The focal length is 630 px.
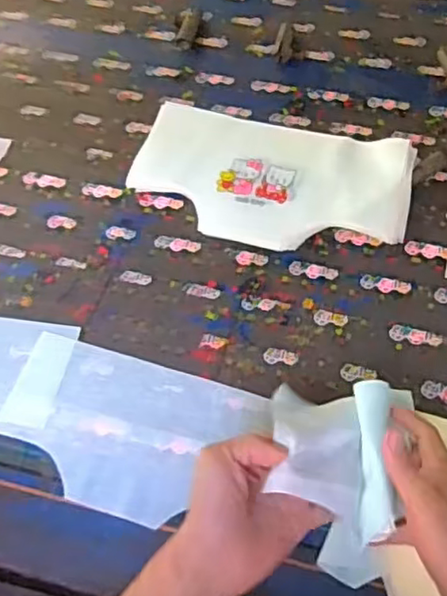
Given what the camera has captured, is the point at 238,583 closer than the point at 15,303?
Yes

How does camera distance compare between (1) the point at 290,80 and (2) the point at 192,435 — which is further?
(1) the point at 290,80

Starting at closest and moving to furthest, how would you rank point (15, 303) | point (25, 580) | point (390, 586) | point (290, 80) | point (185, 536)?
1. point (185, 536)
2. point (390, 586)
3. point (25, 580)
4. point (15, 303)
5. point (290, 80)

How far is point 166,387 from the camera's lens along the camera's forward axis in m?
0.622

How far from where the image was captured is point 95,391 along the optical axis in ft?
2.061

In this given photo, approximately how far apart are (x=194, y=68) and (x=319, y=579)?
0.627 m

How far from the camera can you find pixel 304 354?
619 millimetres

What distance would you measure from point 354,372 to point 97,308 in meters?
0.271

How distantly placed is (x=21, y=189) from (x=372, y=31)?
50.1 cm

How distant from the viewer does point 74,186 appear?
75.8 cm

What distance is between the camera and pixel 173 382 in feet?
2.046

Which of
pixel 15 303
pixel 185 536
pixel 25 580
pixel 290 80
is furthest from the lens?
pixel 290 80

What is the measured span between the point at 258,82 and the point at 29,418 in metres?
0.481

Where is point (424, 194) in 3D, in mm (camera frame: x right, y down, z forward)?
(227, -116, 683)

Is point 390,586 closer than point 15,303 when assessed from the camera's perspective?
Yes

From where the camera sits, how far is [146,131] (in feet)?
2.569

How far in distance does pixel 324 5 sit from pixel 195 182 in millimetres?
363

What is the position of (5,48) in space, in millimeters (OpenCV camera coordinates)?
(-306, -354, 899)

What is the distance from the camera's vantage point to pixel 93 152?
2.558 feet

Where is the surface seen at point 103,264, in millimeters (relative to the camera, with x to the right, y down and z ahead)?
(-128, -38, 702)

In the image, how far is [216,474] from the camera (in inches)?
18.17

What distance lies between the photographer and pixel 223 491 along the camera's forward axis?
460 millimetres

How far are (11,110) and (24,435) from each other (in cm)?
43.6
